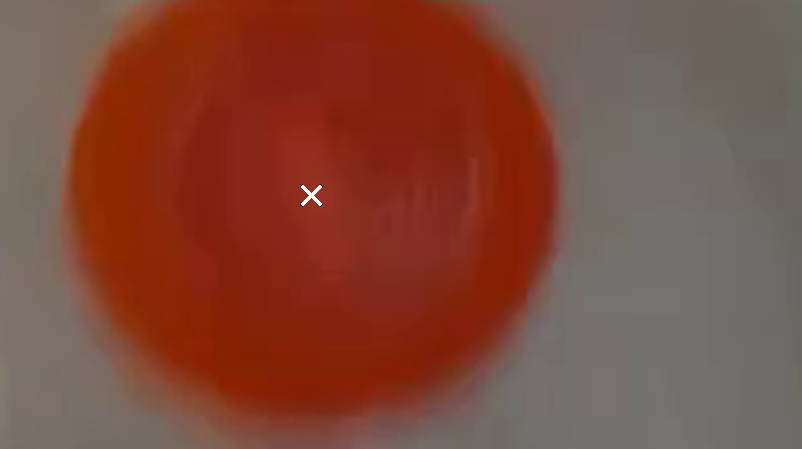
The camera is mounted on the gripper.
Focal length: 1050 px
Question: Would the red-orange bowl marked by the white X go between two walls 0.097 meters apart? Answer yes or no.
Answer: No

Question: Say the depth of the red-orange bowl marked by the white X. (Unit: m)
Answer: Around 0.293 meters.

